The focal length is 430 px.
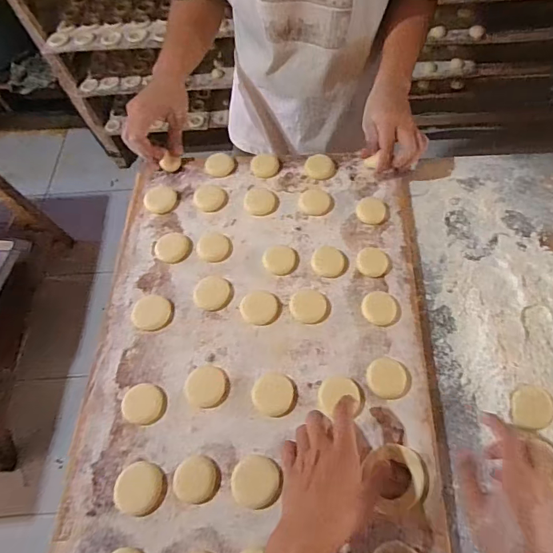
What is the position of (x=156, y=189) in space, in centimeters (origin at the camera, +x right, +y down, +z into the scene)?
(-18.7, -14.2, 69.4)

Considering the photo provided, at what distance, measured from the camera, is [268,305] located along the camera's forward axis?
58.8 cm

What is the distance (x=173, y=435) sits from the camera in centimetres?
53.9

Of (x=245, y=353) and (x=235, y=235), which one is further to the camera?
(x=235, y=235)

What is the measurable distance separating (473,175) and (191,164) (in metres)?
0.47

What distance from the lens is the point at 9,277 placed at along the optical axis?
1583 millimetres

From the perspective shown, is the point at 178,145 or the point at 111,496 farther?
the point at 178,145

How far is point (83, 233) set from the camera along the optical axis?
6.040 ft

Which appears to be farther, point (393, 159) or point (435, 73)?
point (435, 73)

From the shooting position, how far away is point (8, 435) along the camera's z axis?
4.958 ft

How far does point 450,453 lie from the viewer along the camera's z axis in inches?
20.07

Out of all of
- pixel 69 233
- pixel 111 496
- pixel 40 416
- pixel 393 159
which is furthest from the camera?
pixel 69 233

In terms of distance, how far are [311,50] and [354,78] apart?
102 mm

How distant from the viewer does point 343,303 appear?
1.900 feet

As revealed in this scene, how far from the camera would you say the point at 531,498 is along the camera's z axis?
376mm

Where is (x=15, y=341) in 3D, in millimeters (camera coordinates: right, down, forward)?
(-849, 204, 1532)

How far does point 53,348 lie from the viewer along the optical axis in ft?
5.31

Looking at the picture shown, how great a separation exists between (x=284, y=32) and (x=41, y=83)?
52.51 inches

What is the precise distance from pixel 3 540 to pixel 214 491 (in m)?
1.42

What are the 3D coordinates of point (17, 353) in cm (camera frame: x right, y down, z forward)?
(-84.2, 24.5, 153.2)

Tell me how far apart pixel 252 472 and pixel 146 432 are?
13.7cm

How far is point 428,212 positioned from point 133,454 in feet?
1.70

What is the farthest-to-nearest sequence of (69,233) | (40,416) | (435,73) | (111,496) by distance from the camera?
(69,233)
(40,416)
(435,73)
(111,496)
